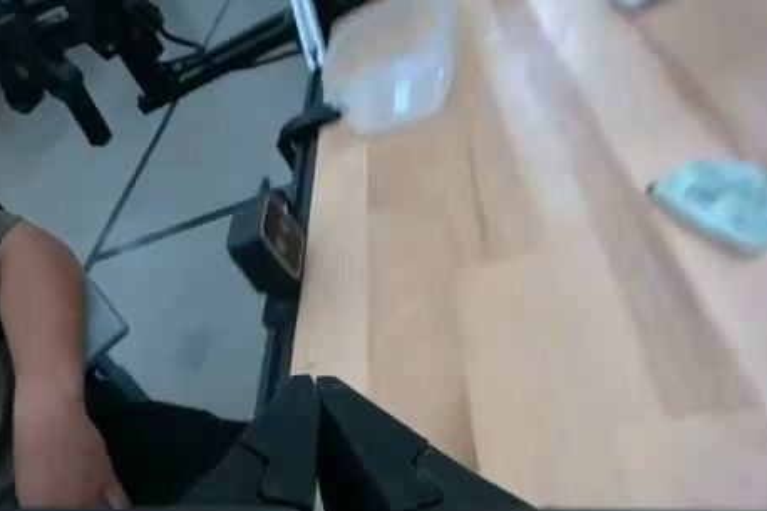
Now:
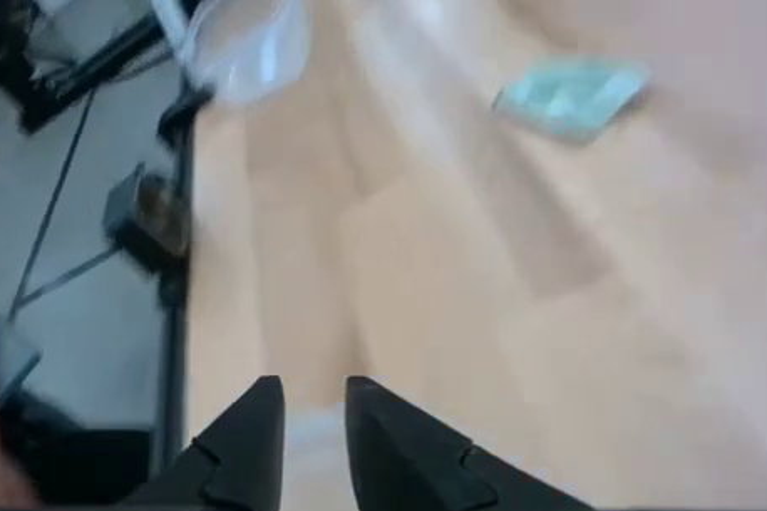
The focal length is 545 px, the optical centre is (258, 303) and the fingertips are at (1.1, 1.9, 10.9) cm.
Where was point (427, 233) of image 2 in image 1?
[554, 313]
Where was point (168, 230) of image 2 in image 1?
[288, 253]
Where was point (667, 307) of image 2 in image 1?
out of view
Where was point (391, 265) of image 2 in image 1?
[511, 339]
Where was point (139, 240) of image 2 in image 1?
[259, 261]
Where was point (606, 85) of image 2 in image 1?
out of view
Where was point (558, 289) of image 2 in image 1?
[690, 406]
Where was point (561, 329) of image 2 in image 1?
[688, 449]
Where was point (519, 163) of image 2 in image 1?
[667, 261]
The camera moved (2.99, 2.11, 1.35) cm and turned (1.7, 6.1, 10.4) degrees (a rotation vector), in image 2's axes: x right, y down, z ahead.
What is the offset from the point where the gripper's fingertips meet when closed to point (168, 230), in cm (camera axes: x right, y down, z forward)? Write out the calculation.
Match in image 1: (288, 253)
Lens distortion: small
Without the rotation = (288, 253) rotated by (-1.7, -6.1, -10.4) degrees = (222, 270)
Parallax in x = 222 - 168 = 54 px
Pixels from centre = 222 - 258 = -36 px
Depth = (focal length · move right - pixels from centre · move ahead) / parallax = (545 · 2.99 - (-36) · 1.35) / 54 = (1629.55 - (-48.6)) / 54 = 1678.15 / 54 = 31.1 cm
Right of the camera = (x - centre x) · depth / focal length = (168 - 258) · 31.1 / 545 = -5.1 cm
Down from the camera = (y - centre y) · depth / focal length = (230 - 303) · 31.1 / 545 = -4.2 cm
Offset = (right, down, depth) - fingertips = (-5.1, -4.2, 31.1) - (1.1, 1.9, 10.9) = (-6.2, -6.1, 20.2) cm
Would closing now pinch that exact spot? no
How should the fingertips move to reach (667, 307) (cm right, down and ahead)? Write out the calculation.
Match in image 1: out of view, so can't triangulate
Depth ≈ 16.6 cm
Right of the camera = (x - centre x) · depth / focal length = (667 - 258) · 16.6 / 545 = 12.5 cm
Down from the camera = (y - centre y) · depth / focal length = (307 - 303) · 16.6 / 545 = 0.1 cm
Offset = (right, down, depth) - fingertips = (12.5, 0.1, 16.6) - (1.1, 1.9, 10.9) = (11.4, -1.8, 5.7) cm
Would closing now pinch that exact spot? no
